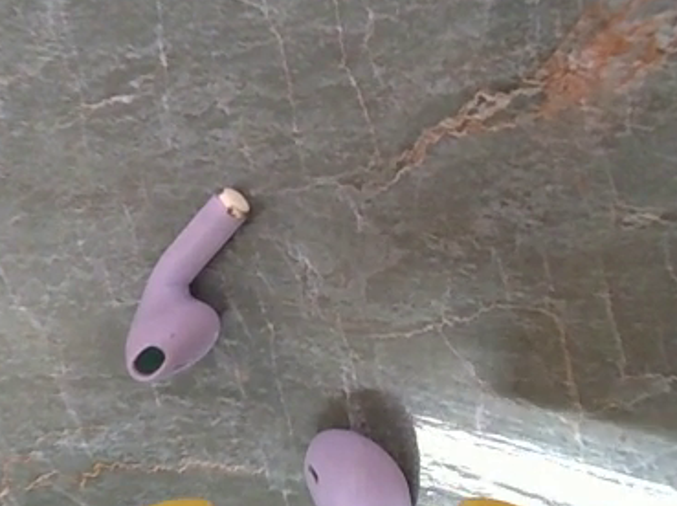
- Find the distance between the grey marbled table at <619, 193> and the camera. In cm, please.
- 9.6 centimetres
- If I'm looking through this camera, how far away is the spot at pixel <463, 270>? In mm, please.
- 105 millimetres
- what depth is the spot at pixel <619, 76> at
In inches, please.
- 3.6 inches
